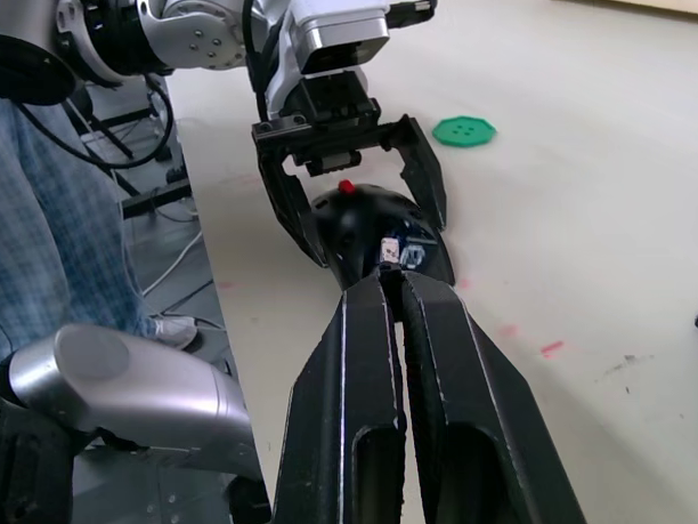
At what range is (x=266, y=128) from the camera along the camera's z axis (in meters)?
0.24

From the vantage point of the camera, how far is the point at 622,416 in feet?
0.56

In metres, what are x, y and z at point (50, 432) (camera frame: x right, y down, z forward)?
(-0.211, 0.120, 0.313)

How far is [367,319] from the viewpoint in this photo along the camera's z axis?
0.243 ft

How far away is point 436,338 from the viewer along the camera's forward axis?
0.07 metres

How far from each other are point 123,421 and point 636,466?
0.37 m

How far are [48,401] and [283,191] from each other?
26.0 cm

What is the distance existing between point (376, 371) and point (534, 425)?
0.02m

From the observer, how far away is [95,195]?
0.97 m

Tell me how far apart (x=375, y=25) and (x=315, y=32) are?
28mm

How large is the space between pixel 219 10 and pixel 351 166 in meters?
0.13

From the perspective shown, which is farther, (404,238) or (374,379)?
(404,238)

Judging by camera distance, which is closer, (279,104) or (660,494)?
(660,494)

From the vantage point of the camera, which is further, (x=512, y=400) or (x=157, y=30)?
(x=157, y=30)

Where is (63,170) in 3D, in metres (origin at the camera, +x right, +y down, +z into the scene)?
(-0.565, -0.180, 0.876)

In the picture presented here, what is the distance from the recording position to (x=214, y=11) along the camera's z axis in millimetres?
277

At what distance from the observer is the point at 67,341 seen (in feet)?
1.21

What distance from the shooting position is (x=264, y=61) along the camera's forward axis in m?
0.26

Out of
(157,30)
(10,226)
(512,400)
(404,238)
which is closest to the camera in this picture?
(512,400)

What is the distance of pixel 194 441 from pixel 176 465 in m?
0.04

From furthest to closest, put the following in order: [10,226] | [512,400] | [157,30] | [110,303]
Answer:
[110,303]
[10,226]
[157,30]
[512,400]

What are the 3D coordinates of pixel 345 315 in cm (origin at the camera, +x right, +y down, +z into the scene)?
(-0.1, 0.9, 7.6)

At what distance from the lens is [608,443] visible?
0.538 ft
